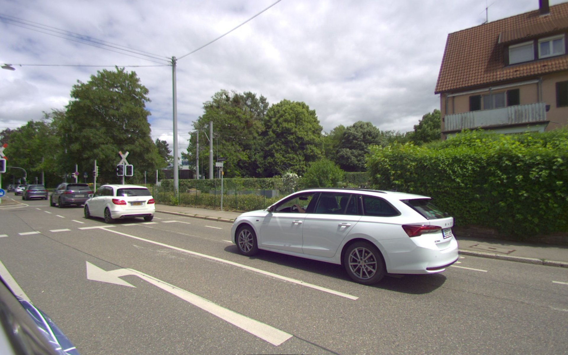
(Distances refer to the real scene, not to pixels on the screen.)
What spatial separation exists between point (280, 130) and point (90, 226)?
41525 mm

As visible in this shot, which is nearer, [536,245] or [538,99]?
[536,245]

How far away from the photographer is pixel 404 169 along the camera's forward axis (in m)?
9.50

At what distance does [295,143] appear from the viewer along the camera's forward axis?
174ft

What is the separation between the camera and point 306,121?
53.2 m

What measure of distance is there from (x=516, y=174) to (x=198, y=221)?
1131cm

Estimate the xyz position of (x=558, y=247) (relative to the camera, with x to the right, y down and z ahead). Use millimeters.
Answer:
(6775, 1684, 7177)

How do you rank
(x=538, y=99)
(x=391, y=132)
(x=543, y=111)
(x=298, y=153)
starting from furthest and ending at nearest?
(x=391, y=132)
(x=298, y=153)
(x=538, y=99)
(x=543, y=111)

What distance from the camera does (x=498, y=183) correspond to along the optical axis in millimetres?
7863

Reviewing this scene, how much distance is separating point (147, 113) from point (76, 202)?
86.0 feet

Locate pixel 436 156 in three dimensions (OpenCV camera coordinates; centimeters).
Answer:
(469, -59, 882)

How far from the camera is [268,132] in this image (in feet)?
188

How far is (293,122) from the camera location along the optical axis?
2058 inches

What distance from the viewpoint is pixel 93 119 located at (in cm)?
3913

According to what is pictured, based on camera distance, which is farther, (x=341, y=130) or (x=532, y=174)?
(x=341, y=130)

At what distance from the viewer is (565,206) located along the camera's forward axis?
7142mm

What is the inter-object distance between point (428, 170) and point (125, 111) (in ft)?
132

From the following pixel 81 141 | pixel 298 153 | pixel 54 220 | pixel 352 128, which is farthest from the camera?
pixel 352 128

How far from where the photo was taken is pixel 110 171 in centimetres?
3910

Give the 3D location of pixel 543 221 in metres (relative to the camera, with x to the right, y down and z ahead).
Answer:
(6.56, 1.09, 7.33)

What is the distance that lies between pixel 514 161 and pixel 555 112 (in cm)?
1152

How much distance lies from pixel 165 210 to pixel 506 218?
16163 millimetres

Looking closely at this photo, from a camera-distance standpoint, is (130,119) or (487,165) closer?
(487,165)
